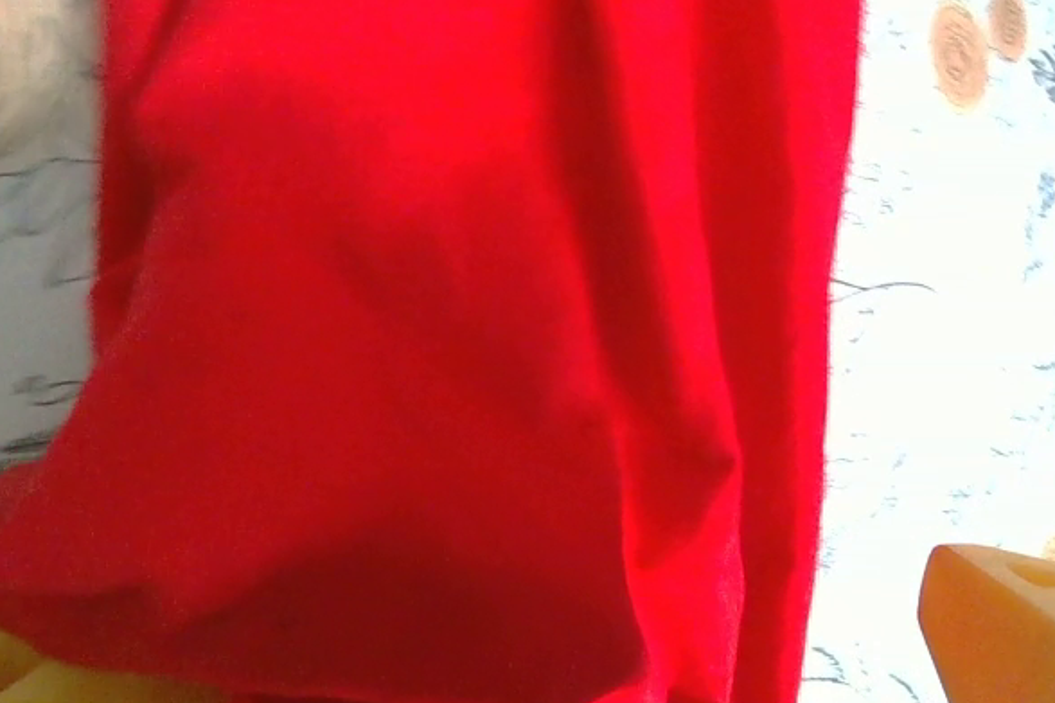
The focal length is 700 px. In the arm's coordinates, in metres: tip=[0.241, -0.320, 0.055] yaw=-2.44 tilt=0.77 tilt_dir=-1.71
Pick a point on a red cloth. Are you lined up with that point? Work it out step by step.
Red cloth: pixel (430, 453)
Spot straight below the gripper: (511, 548)
Offset right in the image ≈ -0.012 m
Offset up in the image ≈ 0.015 m
Image right, in the arm's axes = (cos(yaw), sin(yaw)) = (cos(-2.44), sin(-2.44)) = (-0.764, -0.645)
Image up, in the arm's axes = (-sin(yaw), cos(yaw)) = (0.645, -0.764)
Move = offset right × image right + offset up × image up = -0.012 × (-0.764, -0.645) + 0.015 × (0.645, -0.764) = (0.019, -0.004) m
Target = tip + move = (0.241, -0.320) + (0.019, -0.004) = (0.260, -0.324) m
Distance to move = √(0.019² + (-0.004)²) = 0.019 m
Lined up (within 0.02 m)? 0.019 < 0.02, so yes
